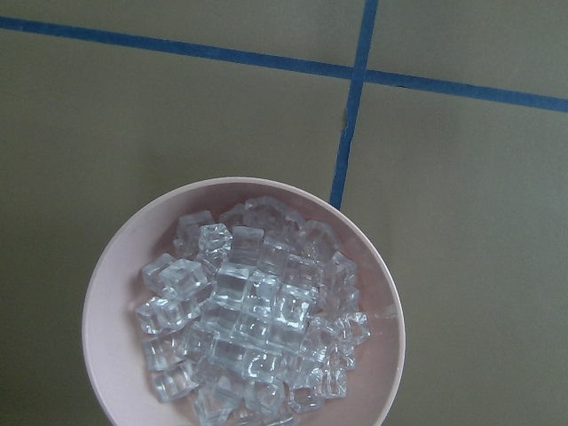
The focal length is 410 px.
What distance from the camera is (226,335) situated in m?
0.29

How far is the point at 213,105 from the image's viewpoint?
1.133 feet

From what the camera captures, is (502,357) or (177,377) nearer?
(177,377)

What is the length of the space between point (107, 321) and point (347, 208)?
20.0 centimetres

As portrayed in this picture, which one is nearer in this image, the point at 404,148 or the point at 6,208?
the point at 404,148

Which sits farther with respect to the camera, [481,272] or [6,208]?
[6,208]

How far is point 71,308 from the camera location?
36.6 centimetres

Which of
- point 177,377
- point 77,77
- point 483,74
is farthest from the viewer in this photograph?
point 77,77

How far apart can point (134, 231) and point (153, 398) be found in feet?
0.43

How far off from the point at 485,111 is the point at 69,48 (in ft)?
1.15

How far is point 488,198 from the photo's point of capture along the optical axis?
1.098 feet

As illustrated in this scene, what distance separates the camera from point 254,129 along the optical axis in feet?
1.13

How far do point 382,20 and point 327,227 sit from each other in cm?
17.6

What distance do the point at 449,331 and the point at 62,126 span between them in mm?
374

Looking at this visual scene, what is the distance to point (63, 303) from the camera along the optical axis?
0.37 metres

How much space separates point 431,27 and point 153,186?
0.27 metres

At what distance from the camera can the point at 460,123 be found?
332 millimetres

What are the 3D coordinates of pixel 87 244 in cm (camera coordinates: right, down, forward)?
(-17.4, 2.9, 36.1)

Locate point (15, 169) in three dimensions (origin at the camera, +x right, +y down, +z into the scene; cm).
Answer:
(-23.8, -3.8, 36.1)

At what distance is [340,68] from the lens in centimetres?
33.6

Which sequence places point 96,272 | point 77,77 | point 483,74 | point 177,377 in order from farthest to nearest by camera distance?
point 77,77
point 483,74
point 177,377
point 96,272

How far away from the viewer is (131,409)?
282mm

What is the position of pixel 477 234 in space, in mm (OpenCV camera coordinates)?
(158, 19, 337)
